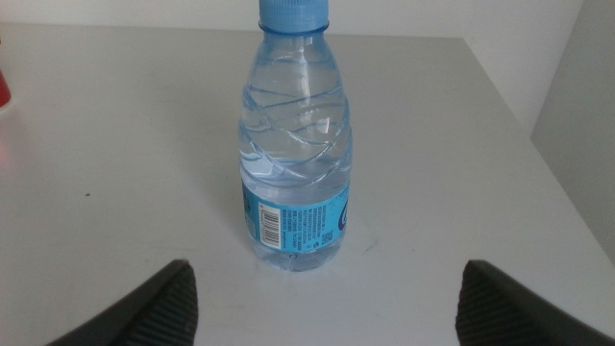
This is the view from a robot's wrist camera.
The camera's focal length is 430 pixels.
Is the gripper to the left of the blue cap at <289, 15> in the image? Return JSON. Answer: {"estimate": false}
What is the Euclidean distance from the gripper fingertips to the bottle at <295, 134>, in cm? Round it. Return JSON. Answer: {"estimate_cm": 11}
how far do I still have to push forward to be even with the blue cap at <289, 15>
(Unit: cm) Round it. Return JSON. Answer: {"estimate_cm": 10}
